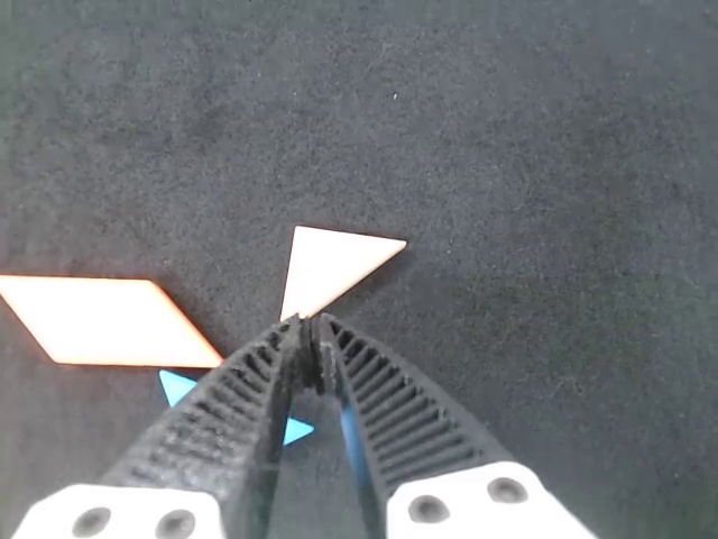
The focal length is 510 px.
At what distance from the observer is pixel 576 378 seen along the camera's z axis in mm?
156

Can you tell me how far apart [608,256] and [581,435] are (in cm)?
5.6

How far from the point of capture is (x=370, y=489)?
0.08 m

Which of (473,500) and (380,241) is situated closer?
(473,500)

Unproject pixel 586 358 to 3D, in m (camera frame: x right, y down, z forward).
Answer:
(0.072, 0.030, 0.157)

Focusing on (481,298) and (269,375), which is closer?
(269,375)

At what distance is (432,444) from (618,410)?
95mm

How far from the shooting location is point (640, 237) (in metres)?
0.17

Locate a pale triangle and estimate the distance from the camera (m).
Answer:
(331, 264), 0.157 m

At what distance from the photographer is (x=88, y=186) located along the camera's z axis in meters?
0.17

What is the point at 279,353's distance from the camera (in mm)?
113

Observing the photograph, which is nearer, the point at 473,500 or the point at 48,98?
the point at 473,500

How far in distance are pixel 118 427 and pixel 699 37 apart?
0.23 metres

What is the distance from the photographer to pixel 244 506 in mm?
81

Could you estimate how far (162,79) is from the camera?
0.18 m

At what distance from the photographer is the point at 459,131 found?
0.17 metres

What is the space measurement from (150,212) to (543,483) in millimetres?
147

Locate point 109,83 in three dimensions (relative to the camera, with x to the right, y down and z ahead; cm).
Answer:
(-8.4, -6.1, 17.6)
